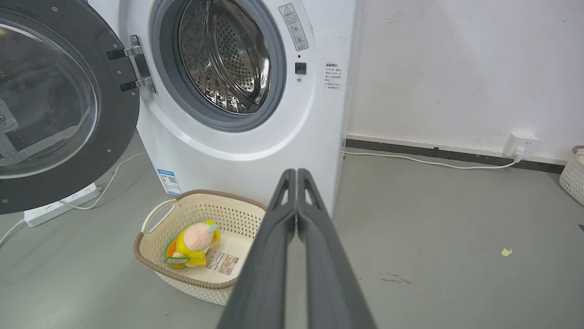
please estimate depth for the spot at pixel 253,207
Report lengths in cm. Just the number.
60.9
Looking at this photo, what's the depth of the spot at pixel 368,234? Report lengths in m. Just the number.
0.694
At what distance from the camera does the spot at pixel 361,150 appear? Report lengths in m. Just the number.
1.083
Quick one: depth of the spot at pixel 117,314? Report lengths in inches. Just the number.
20.5
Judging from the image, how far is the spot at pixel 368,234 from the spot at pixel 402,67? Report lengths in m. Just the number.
0.640
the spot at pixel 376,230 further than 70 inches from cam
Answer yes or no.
no
